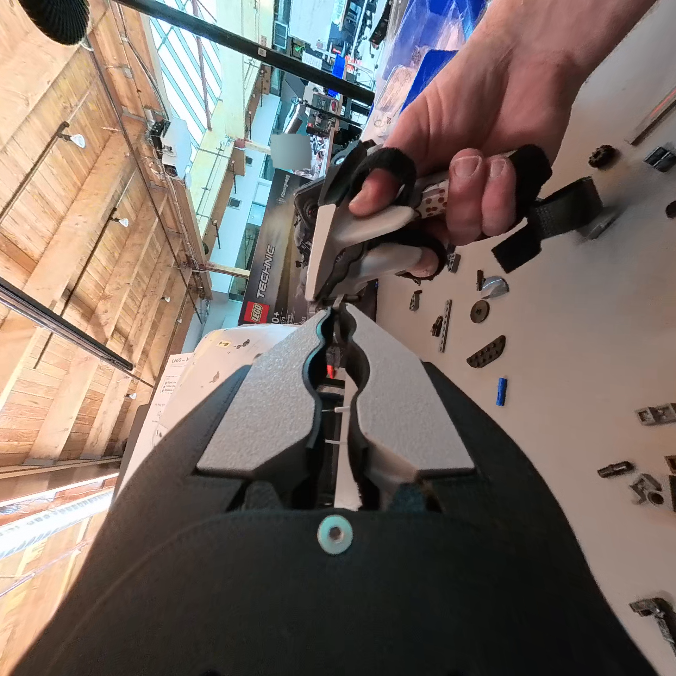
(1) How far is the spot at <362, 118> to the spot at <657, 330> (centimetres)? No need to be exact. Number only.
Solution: 409
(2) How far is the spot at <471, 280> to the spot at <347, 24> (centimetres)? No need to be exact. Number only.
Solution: 605
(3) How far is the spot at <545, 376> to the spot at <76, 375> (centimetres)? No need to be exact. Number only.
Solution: 524
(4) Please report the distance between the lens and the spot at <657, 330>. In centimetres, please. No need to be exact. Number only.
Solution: 16
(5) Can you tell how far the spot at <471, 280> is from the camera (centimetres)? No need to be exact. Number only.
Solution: 31
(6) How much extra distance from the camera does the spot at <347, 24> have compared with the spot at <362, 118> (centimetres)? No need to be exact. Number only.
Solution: 89
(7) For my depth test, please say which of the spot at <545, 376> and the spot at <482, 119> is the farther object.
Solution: spot at <545, 376>
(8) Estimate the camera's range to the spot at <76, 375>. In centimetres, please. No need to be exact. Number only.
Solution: 387
